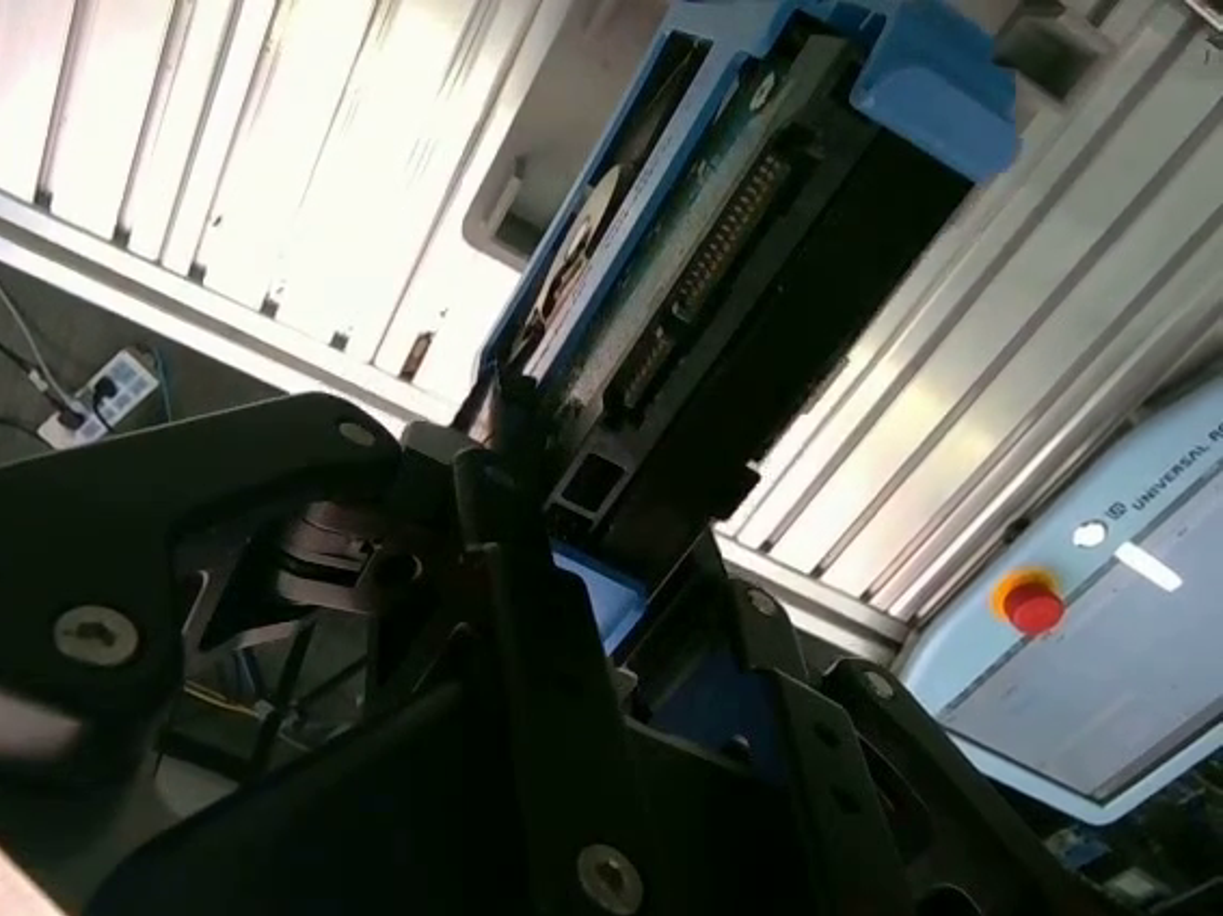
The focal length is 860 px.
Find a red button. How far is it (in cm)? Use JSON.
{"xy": [1033, 605], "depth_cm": 47.9}
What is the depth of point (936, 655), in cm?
52.5
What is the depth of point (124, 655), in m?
0.068
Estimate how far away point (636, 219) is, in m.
0.140
